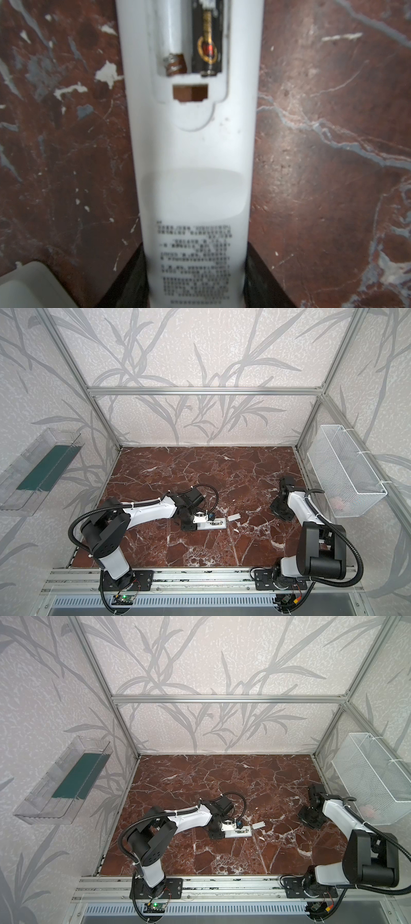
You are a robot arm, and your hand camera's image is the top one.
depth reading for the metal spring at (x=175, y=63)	6.0cm.
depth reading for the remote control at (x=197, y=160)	6.6cm.
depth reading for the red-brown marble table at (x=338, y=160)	8.5cm.
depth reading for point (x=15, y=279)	9.2cm.
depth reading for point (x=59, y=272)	10.5cm.
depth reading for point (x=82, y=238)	9.8cm.
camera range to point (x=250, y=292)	7.6cm.
